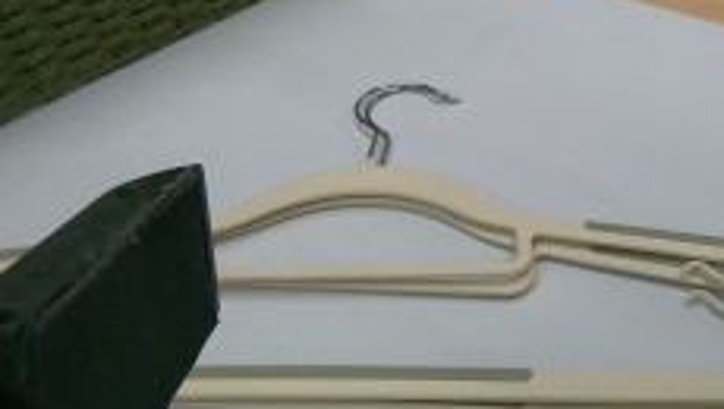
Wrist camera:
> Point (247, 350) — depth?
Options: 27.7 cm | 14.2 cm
27.7 cm
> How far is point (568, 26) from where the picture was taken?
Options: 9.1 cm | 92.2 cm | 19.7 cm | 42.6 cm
42.6 cm
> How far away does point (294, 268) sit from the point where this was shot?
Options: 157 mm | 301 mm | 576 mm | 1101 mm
301 mm
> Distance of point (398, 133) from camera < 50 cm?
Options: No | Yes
Yes
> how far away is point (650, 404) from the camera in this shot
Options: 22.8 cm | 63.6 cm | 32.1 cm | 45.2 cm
22.8 cm
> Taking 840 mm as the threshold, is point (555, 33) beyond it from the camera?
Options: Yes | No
No
